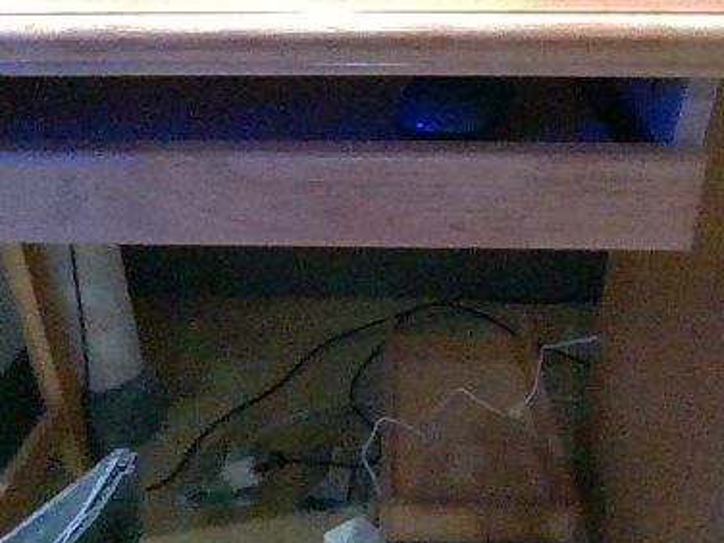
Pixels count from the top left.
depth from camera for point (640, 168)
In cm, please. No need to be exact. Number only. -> 36
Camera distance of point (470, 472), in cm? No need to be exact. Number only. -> 102
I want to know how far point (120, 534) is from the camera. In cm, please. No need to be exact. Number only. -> 9
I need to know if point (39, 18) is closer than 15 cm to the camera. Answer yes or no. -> no
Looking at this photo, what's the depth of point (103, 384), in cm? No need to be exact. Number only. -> 120
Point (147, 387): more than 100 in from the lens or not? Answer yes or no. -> no
